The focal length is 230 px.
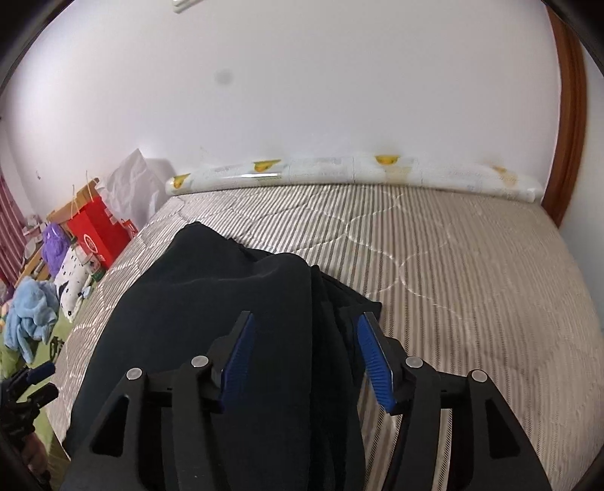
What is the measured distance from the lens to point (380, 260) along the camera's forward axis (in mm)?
271

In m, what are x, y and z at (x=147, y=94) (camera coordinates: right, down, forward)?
(-0.407, -0.410, 0.378)

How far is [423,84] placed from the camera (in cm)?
28.9

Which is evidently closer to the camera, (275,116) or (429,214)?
(429,214)

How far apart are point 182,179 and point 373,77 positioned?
0.480 metres

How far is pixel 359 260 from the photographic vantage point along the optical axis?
0.906ft

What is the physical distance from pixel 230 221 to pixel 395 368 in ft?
1.208

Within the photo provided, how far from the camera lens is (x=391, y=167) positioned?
0.369m

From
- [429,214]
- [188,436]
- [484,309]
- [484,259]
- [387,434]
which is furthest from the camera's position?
[429,214]

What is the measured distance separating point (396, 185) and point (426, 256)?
17.1cm

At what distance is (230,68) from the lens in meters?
0.333

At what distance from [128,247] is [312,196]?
1.350 feet

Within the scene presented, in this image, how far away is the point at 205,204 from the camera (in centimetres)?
45.2

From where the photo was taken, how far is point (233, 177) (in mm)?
455

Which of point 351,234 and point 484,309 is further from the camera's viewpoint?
point 351,234

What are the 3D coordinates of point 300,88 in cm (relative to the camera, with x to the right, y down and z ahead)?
(-1.4, -31.0, 35.2)

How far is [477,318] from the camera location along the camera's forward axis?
0.190 metres

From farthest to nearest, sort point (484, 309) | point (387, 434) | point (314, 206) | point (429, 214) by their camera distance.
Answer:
point (314, 206)
point (429, 214)
point (484, 309)
point (387, 434)

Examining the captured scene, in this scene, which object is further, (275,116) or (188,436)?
(275,116)

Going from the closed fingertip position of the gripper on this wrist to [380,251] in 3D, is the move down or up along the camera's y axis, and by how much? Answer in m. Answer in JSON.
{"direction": "up", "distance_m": 0.042}

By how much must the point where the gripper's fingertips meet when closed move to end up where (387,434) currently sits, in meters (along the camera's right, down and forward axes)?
(0.063, 0.106, 0.009)

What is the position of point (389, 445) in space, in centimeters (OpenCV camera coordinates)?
(6.4, 14.9, 13.0)

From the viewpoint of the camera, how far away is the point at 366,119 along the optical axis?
368mm

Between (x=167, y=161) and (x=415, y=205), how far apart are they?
61.8 centimetres

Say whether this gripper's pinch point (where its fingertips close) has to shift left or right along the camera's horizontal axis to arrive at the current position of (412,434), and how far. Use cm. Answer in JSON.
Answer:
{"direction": "right", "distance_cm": 2.7}

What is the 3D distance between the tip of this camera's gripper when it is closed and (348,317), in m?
0.088

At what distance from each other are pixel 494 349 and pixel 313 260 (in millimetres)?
236
